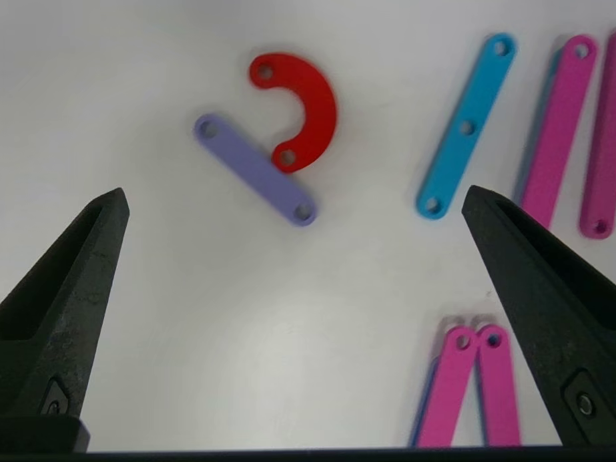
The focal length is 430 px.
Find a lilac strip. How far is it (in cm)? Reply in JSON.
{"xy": [255, 170], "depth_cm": 24.7}
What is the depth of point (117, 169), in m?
0.25
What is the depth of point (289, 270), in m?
0.26
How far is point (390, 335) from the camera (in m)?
0.27
